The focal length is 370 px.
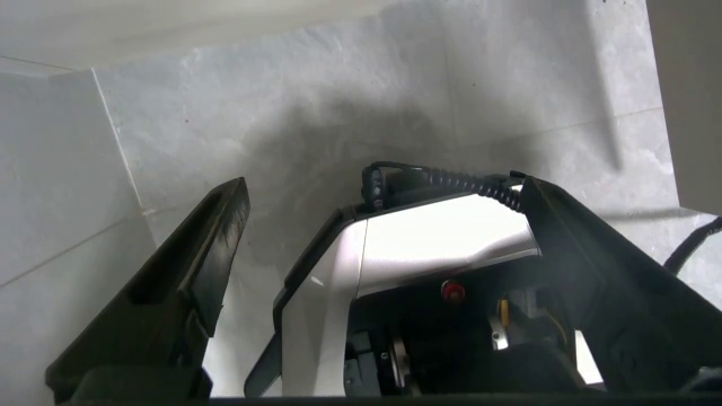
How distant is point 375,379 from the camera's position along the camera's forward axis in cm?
47.8

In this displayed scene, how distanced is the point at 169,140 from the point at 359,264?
1.261ft

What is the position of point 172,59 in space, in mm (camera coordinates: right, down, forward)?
(-287, -226, 549)

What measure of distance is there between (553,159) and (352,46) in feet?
1.389

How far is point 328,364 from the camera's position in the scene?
1.537 feet

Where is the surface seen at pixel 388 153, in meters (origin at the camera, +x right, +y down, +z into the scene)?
(0.048, -0.095, 0.641)

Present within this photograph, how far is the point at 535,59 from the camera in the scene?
0.631 meters

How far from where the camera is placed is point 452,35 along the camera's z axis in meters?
0.597

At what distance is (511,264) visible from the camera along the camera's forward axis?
0.455 metres

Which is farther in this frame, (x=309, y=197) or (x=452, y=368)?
(x=309, y=197)

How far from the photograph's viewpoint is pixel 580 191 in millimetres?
718

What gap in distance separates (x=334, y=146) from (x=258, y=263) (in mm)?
260

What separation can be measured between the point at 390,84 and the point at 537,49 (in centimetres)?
26.3

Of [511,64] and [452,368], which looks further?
[511,64]

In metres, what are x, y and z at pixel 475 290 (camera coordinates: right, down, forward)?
(0.143, 0.104, 0.460)

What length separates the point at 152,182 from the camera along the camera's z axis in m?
0.598

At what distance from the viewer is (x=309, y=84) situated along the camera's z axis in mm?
590

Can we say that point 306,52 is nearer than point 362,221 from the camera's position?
No

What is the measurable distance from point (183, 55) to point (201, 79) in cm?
4.1

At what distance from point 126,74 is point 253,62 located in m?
0.189

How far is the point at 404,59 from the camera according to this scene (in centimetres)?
59.9
